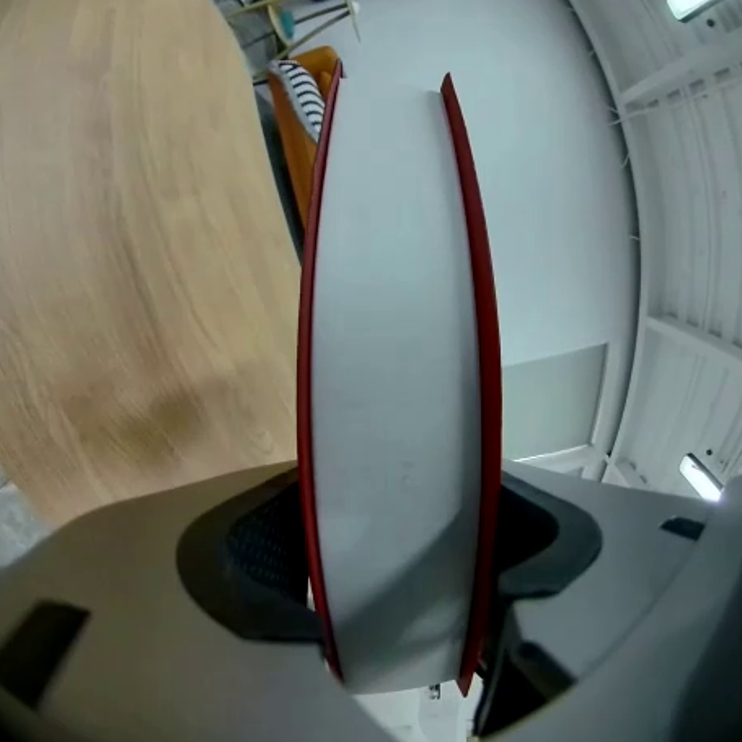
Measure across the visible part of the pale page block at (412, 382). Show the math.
Physical size ≈ 6.9 cm
Edges: (297, 382), (501, 382)
Apparent size = 501 − 297 = 204 px
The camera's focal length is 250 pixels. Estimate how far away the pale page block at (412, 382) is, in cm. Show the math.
Distance = focal length × physical size ÷ apparent size = 250 × 6.9 ÷ 204 = 8.5 cm
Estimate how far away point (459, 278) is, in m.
0.08
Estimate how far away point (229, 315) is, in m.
0.28
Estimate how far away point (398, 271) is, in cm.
8.0
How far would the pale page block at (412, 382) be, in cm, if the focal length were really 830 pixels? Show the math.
Distance = focal length × physical size ÷ apparent size = 830 × 6.9 ÷ 204 = 28.1 cm
